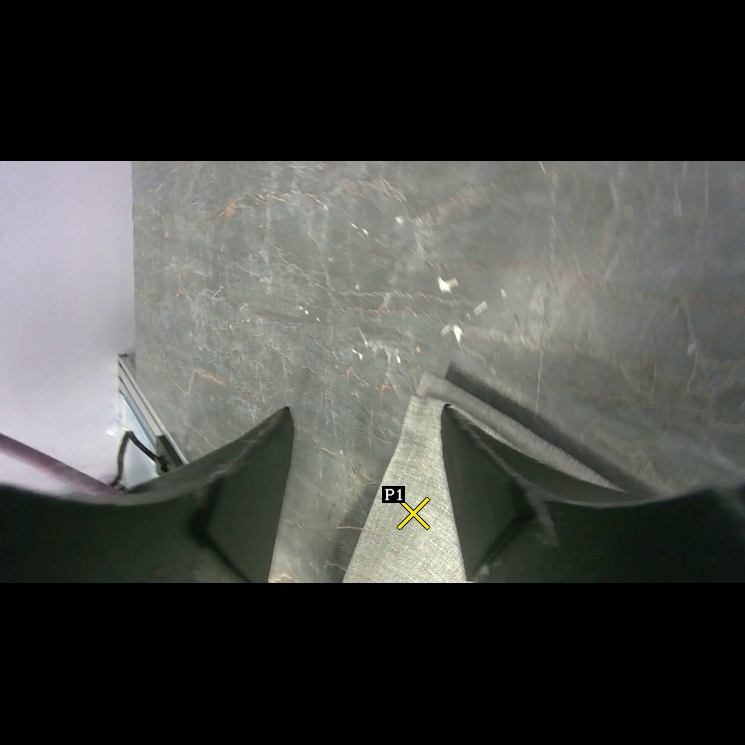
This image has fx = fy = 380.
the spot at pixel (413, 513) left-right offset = right by 2.7 cm
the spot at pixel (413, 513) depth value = 22.4 cm
